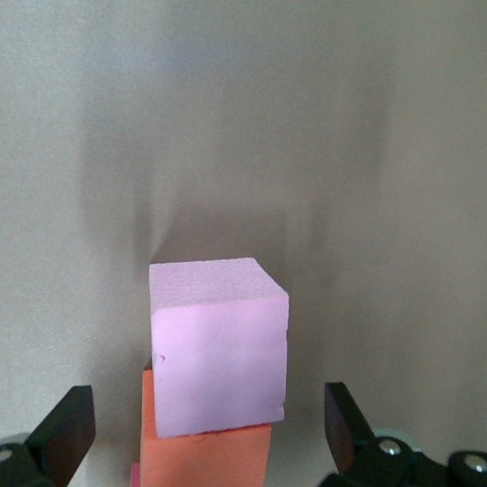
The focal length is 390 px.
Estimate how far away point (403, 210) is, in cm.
23.1
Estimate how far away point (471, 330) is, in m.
0.262
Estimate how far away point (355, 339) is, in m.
0.245
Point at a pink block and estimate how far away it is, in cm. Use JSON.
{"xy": [218, 311], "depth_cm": 15.8}
